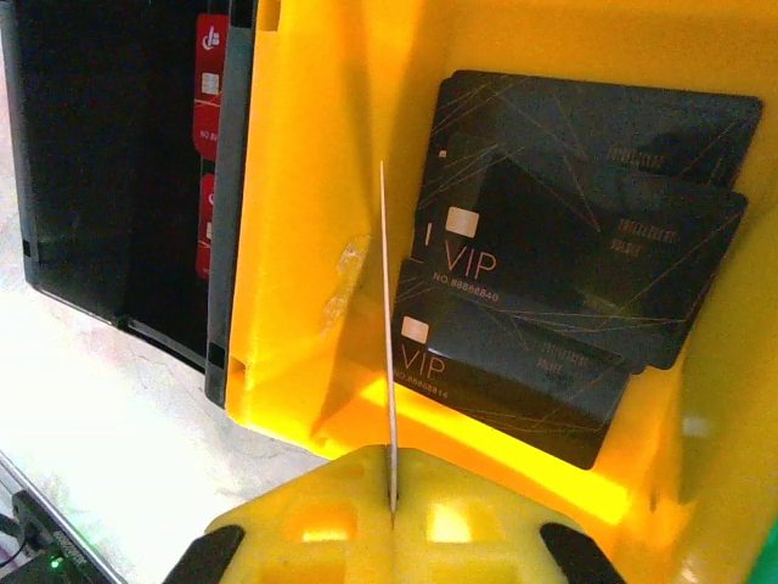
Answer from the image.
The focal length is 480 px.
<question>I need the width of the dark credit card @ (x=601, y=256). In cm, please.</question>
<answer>5.3 centimetres.</answer>
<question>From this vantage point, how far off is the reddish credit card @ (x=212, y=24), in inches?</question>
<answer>7.9 inches.</answer>
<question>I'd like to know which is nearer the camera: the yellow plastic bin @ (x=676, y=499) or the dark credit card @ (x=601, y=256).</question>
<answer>The yellow plastic bin.</answer>
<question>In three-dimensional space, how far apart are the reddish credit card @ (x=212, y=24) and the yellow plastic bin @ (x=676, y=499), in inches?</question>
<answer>9.0 inches.</answer>
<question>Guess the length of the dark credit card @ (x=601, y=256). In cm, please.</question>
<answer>8.7 centimetres.</answer>
